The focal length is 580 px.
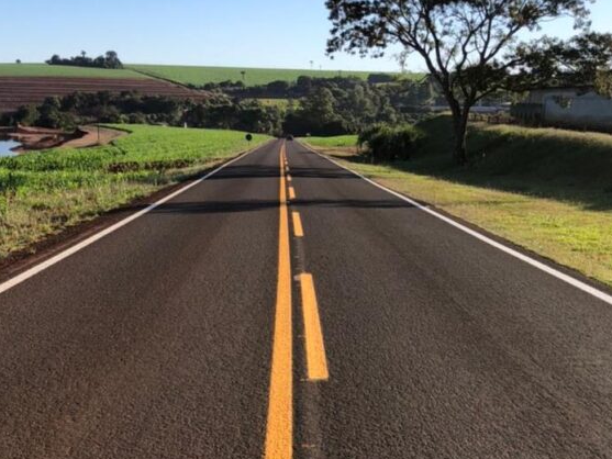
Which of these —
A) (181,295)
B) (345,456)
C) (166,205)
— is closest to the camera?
(345,456)

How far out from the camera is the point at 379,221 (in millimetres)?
12702

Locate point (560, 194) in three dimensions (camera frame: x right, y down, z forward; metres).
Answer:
(8.77, -1.21, 20.64)

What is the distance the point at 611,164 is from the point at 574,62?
824 centimetres

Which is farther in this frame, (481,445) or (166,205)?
(166,205)

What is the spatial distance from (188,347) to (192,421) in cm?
129

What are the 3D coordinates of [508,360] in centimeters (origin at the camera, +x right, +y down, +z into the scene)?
(162, 106, 484)

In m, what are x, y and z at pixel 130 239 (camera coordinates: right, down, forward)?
(-2.97, 0.18, 9.74)

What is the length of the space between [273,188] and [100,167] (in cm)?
1404

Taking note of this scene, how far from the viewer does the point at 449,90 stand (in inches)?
1354

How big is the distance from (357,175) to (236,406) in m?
24.9

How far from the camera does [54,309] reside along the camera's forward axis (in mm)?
5843

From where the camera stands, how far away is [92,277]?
7181mm

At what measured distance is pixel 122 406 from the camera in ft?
12.5

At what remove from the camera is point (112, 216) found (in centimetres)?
1257

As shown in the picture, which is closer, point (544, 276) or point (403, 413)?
point (403, 413)

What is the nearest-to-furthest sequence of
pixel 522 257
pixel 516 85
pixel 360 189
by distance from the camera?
pixel 522 257, pixel 360 189, pixel 516 85

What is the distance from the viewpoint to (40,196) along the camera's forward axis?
15116mm

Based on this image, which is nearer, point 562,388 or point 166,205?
point 562,388

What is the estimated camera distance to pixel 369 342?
16.9 ft

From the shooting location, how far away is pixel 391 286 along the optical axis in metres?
7.12

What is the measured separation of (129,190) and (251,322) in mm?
13300

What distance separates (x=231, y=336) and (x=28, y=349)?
1.69 m
